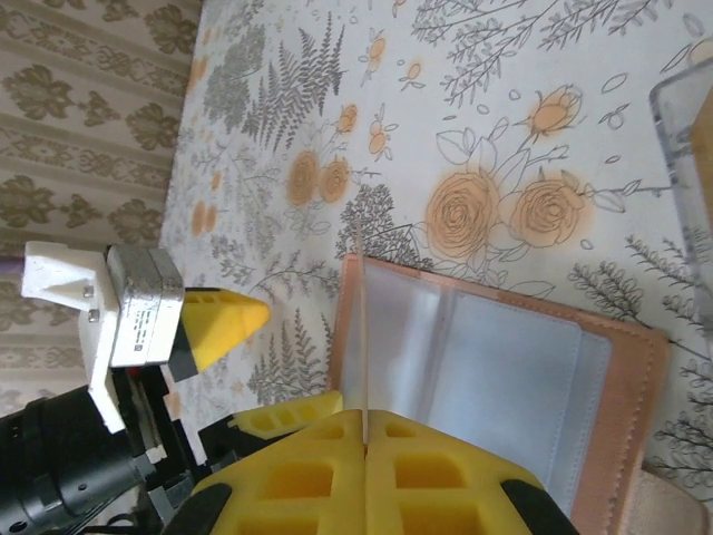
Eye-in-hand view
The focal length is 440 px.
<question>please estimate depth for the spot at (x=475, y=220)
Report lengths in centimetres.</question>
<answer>approximately 19 centimetres</answer>
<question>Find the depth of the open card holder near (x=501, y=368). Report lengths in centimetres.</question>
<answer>approximately 17 centimetres</answer>
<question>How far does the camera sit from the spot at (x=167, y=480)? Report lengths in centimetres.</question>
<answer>approximately 19 centimetres</answer>
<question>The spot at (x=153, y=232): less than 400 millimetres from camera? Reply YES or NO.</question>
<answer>NO</answer>
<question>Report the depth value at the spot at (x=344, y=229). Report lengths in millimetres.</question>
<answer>approximately 263 millimetres</answer>
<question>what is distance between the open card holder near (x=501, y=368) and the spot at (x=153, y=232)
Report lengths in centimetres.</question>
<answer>approximately 63 centimetres</answer>
